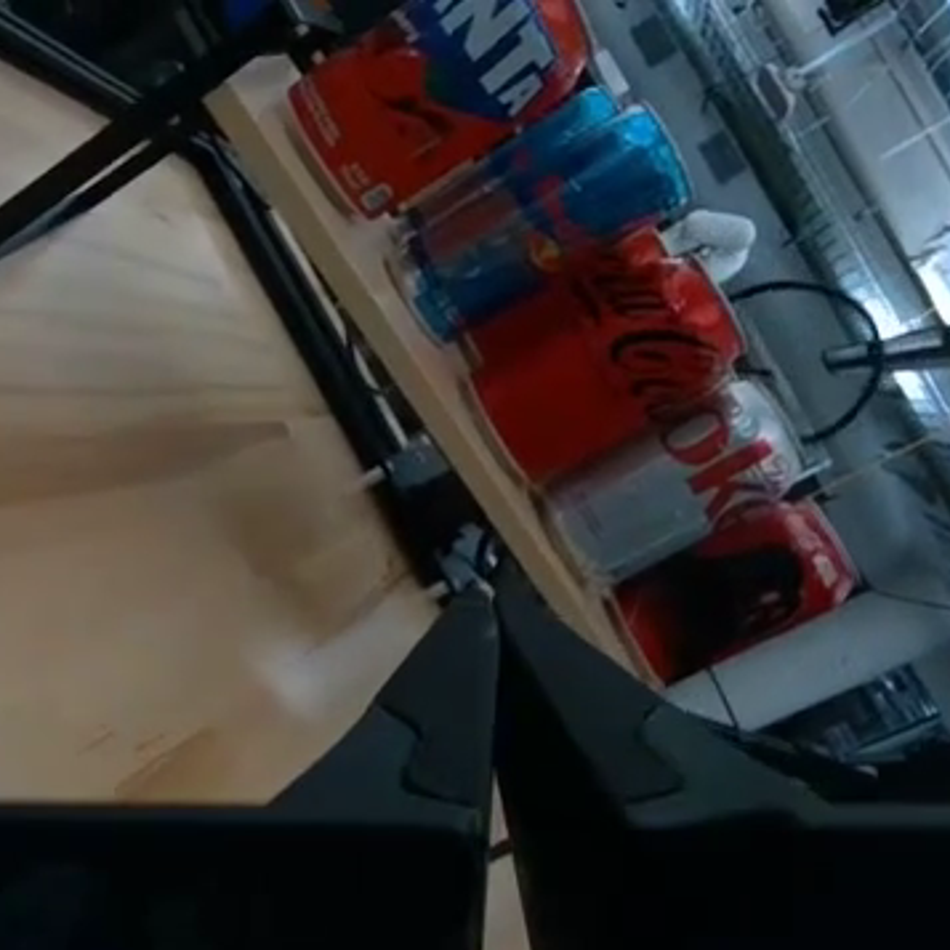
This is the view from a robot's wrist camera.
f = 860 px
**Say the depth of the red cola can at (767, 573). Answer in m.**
About 0.444 meters.

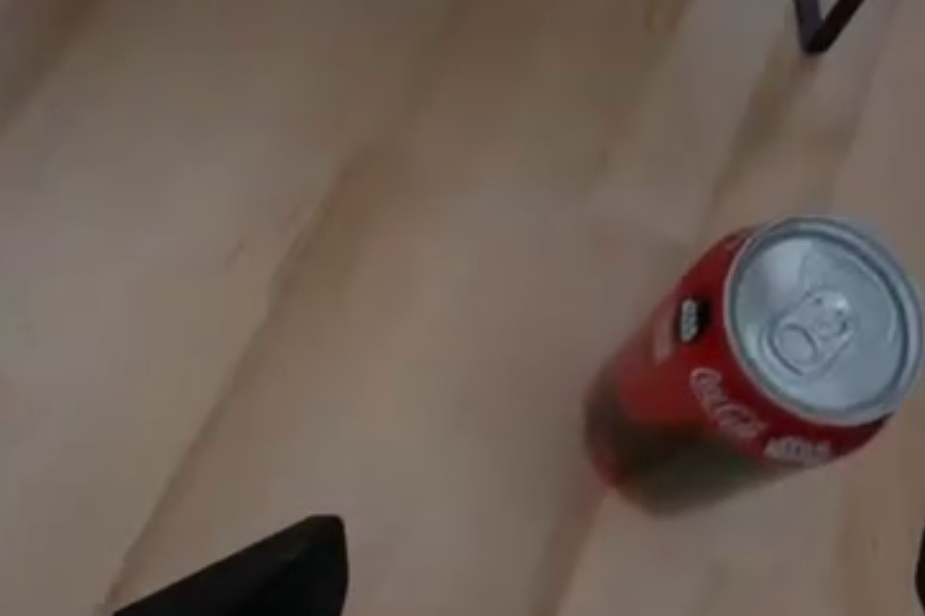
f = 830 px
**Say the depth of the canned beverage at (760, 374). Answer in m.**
About 0.195 meters.

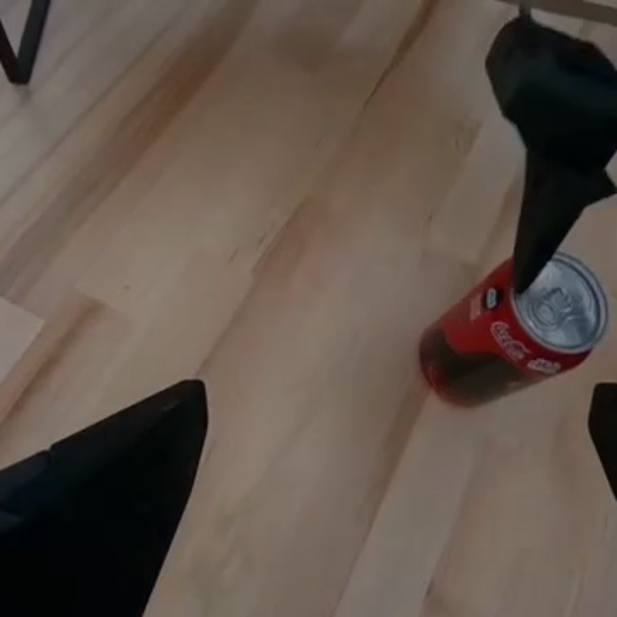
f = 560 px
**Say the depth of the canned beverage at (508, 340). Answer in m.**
About 0.274 meters.

